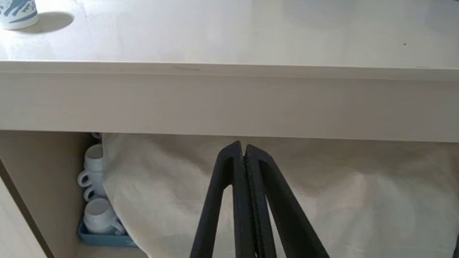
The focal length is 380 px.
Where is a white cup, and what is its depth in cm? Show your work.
Location: (99, 215)
Edge pixels: (89, 201), (108, 234)
Apparent size = sqrt((108 - 89)**2 + (234 - 201)**2) = 38 px
Real size ~ 8.4 cm
Depth = focal length * real size / apparent size = 380 * 8.4 / 38 = 84.0 cm
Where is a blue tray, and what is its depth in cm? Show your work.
Location: (94, 240)
Edge pixels: (78, 229), (127, 246)
Apparent size = sqrt((127 - 78)**2 + (246 - 229)**2) = 52 px
Real size ~ 11.6 cm
Depth = focal length * real size / apparent size = 380 * 11.6 / 52 = 84.8 cm
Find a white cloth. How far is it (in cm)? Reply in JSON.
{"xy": [375, 188], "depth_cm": 69.3}
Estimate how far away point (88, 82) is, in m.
0.460
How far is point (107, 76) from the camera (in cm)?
45.3
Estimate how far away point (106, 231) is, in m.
0.834
